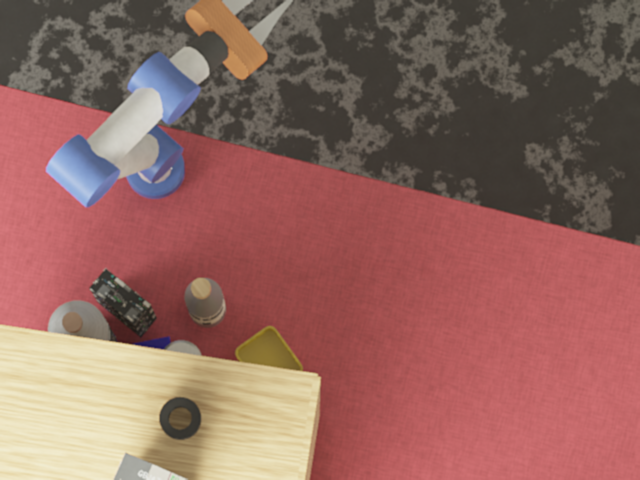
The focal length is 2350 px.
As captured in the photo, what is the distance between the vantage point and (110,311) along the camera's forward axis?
12.400 ft

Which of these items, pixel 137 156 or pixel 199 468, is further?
pixel 137 156

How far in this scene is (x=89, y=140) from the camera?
3437 millimetres

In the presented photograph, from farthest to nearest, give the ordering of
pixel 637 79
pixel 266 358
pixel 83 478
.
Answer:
pixel 637 79, pixel 266 358, pixel 83 478

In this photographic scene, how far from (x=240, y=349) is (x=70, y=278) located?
0.30 m

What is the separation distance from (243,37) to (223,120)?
1.10m

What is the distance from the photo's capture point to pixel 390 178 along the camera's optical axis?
15.234 ft

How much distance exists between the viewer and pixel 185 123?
15.293 feet

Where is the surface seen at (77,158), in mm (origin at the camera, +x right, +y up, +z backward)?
(-351, 118, -3404)

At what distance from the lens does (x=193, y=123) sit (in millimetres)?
4661

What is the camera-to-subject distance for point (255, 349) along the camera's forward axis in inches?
149.73

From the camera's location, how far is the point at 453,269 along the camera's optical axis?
12.567ft

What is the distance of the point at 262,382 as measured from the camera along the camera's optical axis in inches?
128.10

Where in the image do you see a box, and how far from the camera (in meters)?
(123, 302), 3.659 meters

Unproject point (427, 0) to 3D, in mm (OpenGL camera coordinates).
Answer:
(215, 480, -4707)

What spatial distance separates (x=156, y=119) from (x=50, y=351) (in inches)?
16.45

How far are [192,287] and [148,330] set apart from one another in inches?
9.75
